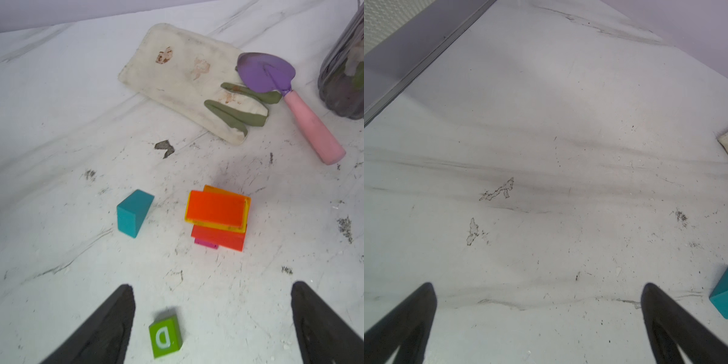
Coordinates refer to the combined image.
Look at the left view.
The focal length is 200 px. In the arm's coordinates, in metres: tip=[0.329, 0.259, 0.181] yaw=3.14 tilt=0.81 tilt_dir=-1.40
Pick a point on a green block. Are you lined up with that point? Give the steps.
Green block: pixel (165, 335)
Where the gripper would land, going straight down: (233, 267)
Offset right in the picture: about -0.076 m
Offset up in the picture: about -0.064 m
Picture right, in the arm's axes = (cos(yaw), sin(yaw)) = (cos(3.14), sin(3.14)) = (-1.000, 0.002)
Picture up, in the arm's axes = (-sin(yaw), cos(yaw)) = (-0.002, -1.000)
Move = offset right * picture right + offset up * picture up = -0.076 * (-1.000, 0.002) + (-0.064) * (-0.002, -1.000) = (0.076, 0.064) m
New position = tip + move = (0.329, 0.259) + (0.076, 0.064) = (0.405, 0.323) m
Distance to move = sqrt(0.076^2 + 0.064^2) = 0.099 m
Lined up (within 0.02 m)? 0.099 >= 0.02, so no
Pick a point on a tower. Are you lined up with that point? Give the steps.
Tower: pixel (216, 214)
Where the gripper would land, going straight down: (233, 267)
Offset right in the picture: about -0.007 m
Offset up in the picture: about 0.047 m
Picture right, in the arm's axes = (cos(yaw), sin(yaw)) = (cos(3.14), sin(3.14)) = (-1.000, 0.002)
Picture up, in the arm's axes = (-sin(yaw), cos(yaw)) = (-0.002, -1.000)
Move = offset right * picture right + offset up * picture up = -0.007 * (-1.000, 0.002) + 0.047 * (-0.002, -1.000) = (0.007, -0.047) m
New position = tip + move = (0.329, 0.259) + (0.007, -0.047) = (0.336, 0.212) m
Distance to move = sqrt(0.007^2 + (-0.047)^2) = 0.048 m
Lined up (within 0.02 m)? 0.048 >= 0.02, so no
